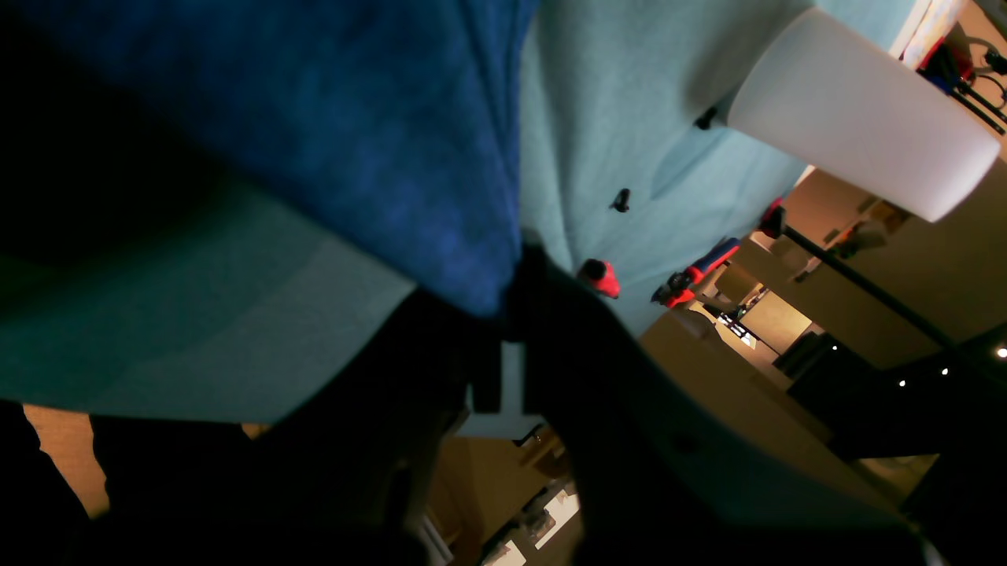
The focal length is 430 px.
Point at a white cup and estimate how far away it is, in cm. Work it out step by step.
Pixel: (857, 111)
Edge pixels: (760, 58), (970, 193)
Size in pixels = sqrt((970 - 760)^2 + (193 - 58)^2) = 250 px
Real size ≈ 13.8 cm
Distance from the camera = focal length * real size / size in pixels = 430 * 13.8 / 250 = 23.7 cm
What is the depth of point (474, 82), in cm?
7.4
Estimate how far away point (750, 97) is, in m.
0.282
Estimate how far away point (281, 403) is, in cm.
17.6
